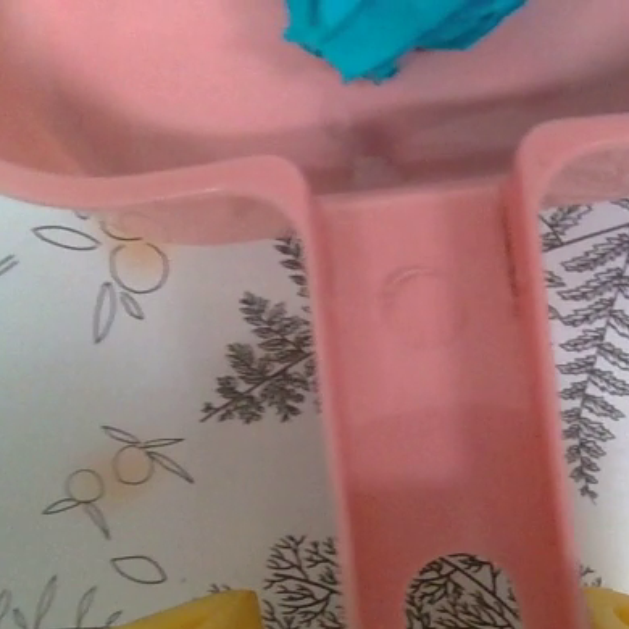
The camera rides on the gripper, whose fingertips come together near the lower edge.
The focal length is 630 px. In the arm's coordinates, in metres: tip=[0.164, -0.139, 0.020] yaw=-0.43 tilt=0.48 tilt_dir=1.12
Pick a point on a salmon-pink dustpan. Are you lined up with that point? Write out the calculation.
Salmon-pink dustpan: pixel (170, 116)
Spot straight below the gripper: (411, 617)
Error right in the image ≈ -0.040 m
Error up in the image ≈ 0.082 m
Image right, in the arm's axes = (cos(yaw), sin(yaw)) = (cos(-0.43), sin(-0.43)) = (0.909, -0.417)
Image up, in the arm's axes = (-sin(yaw), cos(yaw)) = (0.417, 0.909)
Move = error right * image right + error up * image up = -0.040 * (0.909, -0.417) + 0.082 * (0.417, 0.909) = (-0.002, 0.091) m
Goal = tip + move = (0.164, -0.139) + (-0.002, 0.091) = (0.162, -0.048) m
Length of the move = sqrt((-0.002)^2 + 0.091^2) = 0.091 m
Lined up (within 0.02 m)? 0.091 >= 0.02, so no
